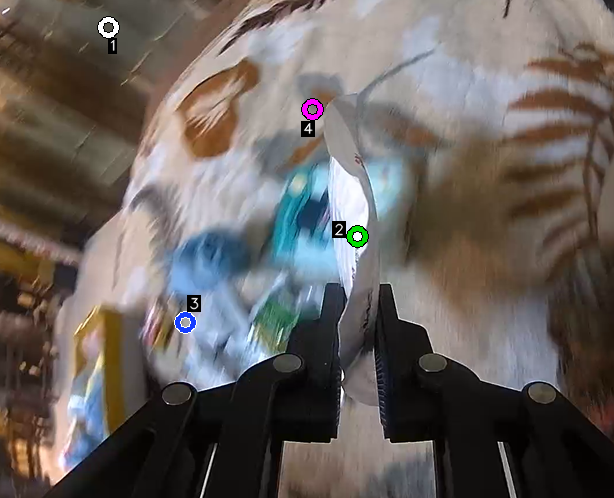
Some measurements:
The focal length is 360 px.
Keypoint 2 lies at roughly 101 mm from the camera.
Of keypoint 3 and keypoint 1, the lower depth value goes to keypoint 3.
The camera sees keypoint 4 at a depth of 238 mm.
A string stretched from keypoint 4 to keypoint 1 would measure 1029 mm.
